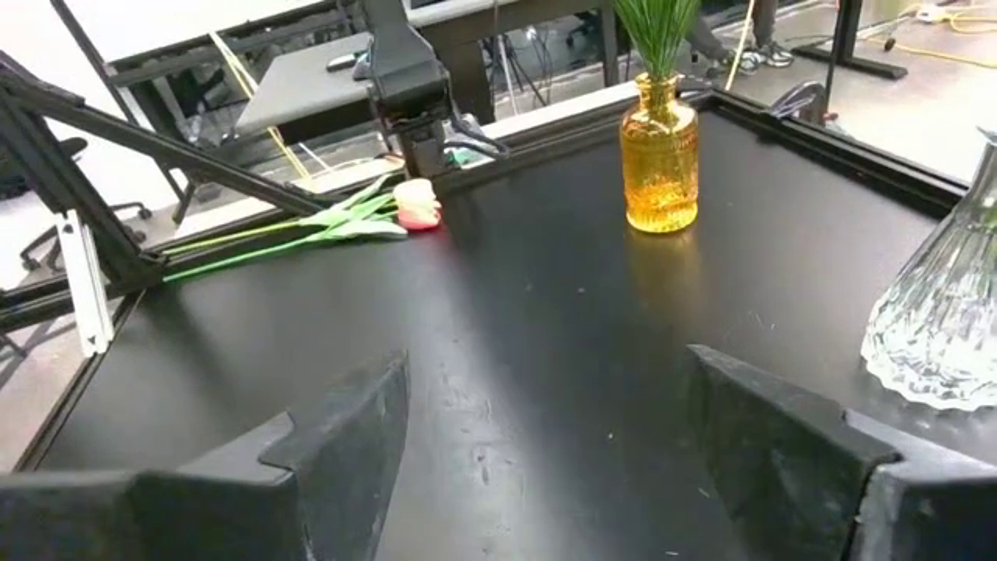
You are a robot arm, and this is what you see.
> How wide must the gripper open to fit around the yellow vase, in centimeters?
6.0 centimetres
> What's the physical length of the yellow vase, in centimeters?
12.7 centimetres
